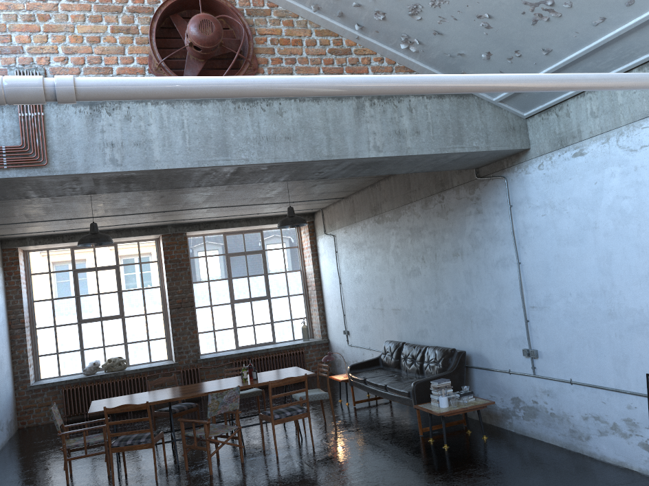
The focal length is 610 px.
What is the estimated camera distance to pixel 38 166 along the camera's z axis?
17.4 feet

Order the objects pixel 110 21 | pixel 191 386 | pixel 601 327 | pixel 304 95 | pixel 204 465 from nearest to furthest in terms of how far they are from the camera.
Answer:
pixel 304 95
pixel 110 21
pixel 601 327
pixel 204 465
pixel 191 386

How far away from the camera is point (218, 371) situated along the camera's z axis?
1380 centimetres

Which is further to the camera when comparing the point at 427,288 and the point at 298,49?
the point at 427,288

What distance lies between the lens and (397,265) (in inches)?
417

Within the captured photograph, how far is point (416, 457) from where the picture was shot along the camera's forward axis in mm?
7232

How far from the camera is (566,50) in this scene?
5.56 metres

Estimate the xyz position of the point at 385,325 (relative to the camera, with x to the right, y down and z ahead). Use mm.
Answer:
(1133, 1542, 11348)

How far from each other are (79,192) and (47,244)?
7423 mm

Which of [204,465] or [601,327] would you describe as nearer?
[601,327]

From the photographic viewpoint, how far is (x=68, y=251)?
1380 centimetres

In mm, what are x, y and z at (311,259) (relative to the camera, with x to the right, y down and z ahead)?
(-325, 393, 14827)

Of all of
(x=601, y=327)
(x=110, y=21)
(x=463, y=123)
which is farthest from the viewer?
(x=463, y=123)

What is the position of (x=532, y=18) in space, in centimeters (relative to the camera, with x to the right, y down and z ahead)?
(180, -195, 528)

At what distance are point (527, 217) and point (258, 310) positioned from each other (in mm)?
9065

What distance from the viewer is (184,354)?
13607mm

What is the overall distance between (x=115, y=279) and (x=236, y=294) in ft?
9.26

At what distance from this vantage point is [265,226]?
14.6 meters

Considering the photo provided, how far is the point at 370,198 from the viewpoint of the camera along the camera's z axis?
37.4ft

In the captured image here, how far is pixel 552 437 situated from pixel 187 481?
438 cm

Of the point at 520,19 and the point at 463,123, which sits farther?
the point at 463,123

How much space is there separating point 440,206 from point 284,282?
23.0 feet

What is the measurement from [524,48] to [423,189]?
12.6 ft
